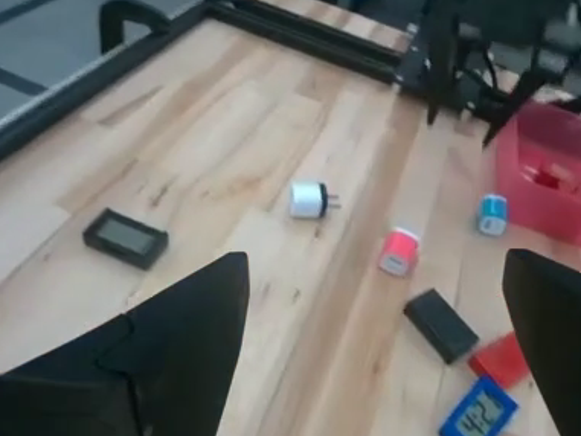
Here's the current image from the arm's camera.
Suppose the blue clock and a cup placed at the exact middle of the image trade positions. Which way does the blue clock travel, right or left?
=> left
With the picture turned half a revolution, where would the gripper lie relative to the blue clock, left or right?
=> right
